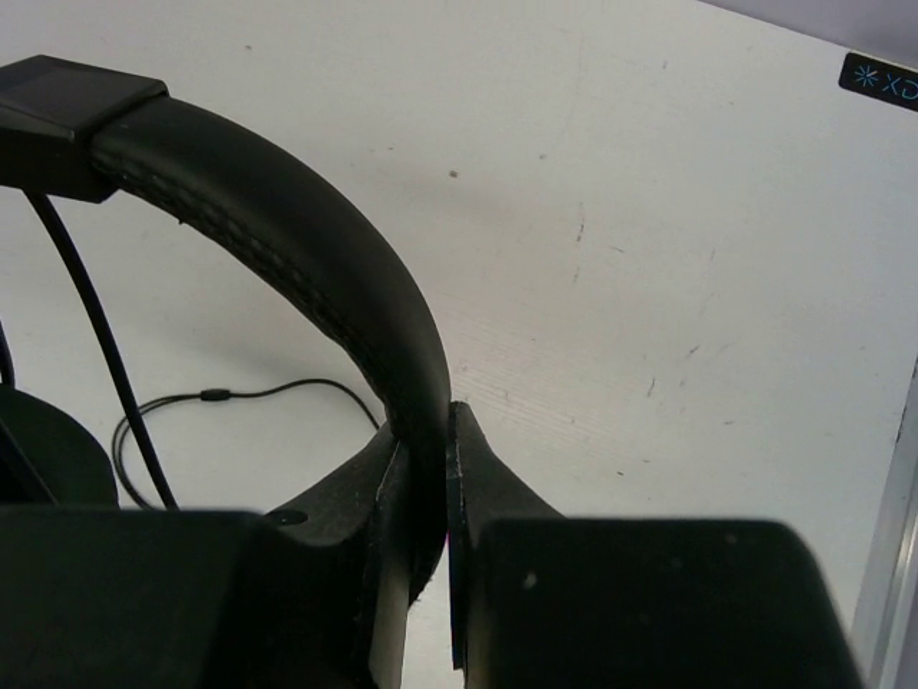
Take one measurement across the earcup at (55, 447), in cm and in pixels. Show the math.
True size ≈ 1.7 cm
Edge pixels: (32, 464), (82, 428)
Apparent size = √((82 − 32)² + (464 − 428)²) = 62 px
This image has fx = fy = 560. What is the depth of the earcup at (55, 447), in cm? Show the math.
Distance from the camera = focal length × true size ÷ apparent size = 560 × 1.7 ÷ 62 = 15.4 cm
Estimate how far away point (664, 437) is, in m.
0.42
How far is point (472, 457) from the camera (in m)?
0.11
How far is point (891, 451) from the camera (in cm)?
42.0
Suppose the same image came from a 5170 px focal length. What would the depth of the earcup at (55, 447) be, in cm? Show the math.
Distance from the camera = focal length × true size ÷ apparent size = 5170 × 1.7 ÷ 62 = 141.8 cm
